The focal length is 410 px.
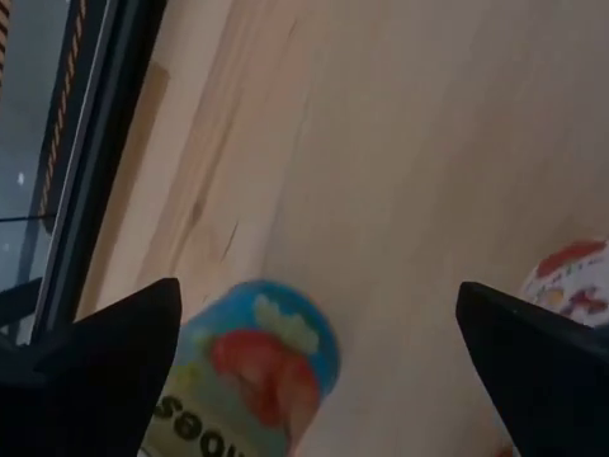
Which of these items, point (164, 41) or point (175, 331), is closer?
point (175, 331)

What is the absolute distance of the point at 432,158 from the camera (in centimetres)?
14.8

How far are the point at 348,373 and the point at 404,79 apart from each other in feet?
0.403

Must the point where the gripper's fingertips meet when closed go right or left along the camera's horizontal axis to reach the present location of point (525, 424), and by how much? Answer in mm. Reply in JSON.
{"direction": "right", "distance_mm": 38}

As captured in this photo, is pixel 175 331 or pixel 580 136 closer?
pixel 175 331

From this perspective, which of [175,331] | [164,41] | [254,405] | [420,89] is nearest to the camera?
[175,331]

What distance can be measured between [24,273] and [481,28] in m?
2.036

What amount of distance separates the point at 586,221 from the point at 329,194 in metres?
0.088

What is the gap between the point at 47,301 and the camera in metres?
0.301

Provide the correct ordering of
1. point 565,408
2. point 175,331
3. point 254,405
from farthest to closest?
point 254,405, point 175,331, point 565,408

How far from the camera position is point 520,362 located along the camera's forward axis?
0.085m

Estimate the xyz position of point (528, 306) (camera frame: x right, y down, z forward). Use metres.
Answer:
(0.049, 0.017, 0.091)

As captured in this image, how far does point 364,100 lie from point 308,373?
103 millimetres

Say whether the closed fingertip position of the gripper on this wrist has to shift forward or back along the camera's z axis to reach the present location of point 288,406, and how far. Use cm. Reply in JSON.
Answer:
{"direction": "forward", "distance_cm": 2.2}

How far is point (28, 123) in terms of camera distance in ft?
4.802

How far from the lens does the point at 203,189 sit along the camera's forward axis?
239 mm

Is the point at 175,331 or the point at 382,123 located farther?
the point at 382,123

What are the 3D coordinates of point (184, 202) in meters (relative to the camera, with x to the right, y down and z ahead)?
(-0.072, -0.016, 0.246)

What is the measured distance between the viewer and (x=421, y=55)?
0.143m

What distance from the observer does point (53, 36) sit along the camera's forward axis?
4.311 ft

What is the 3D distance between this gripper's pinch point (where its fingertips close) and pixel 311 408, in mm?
59

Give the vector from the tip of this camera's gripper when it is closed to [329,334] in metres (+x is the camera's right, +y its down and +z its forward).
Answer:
(0.004, 0.025, 0.065)

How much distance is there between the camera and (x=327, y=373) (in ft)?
0.549

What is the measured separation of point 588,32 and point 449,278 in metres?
0.088

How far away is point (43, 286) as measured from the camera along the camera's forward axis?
0.300 m

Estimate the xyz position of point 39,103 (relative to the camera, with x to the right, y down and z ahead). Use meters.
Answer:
(-0.933, -0.441, 1.413)
